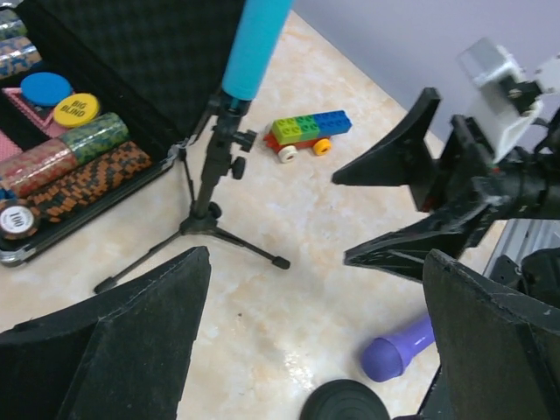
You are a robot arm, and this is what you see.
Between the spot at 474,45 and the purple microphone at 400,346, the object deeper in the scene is the purple microphone at 400,346.
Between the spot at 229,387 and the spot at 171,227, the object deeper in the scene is the spot at 171,227.
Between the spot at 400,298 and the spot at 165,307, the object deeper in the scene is the spot at 400,298.
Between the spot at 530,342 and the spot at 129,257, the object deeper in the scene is the spot at 129,257.
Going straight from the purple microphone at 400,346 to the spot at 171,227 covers 303 mm.
